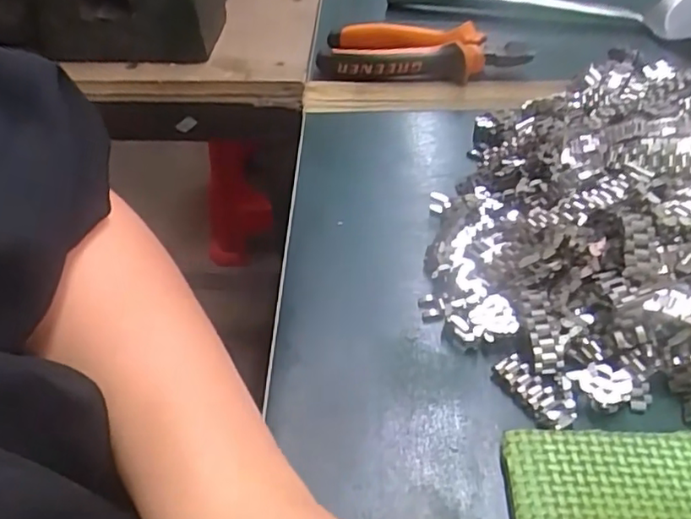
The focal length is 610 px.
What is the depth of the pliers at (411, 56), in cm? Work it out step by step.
Edges: (316, 56), (533, 55)
Physical size across the view ≈ 15.8 cm
Size in pixels = √((533 − 316)² + (56 − 55)²) = 217 px
Depth = focal length × physical size ÷ size in pixels = 610 × 15.8 ÷ 217 = 44.4 cm
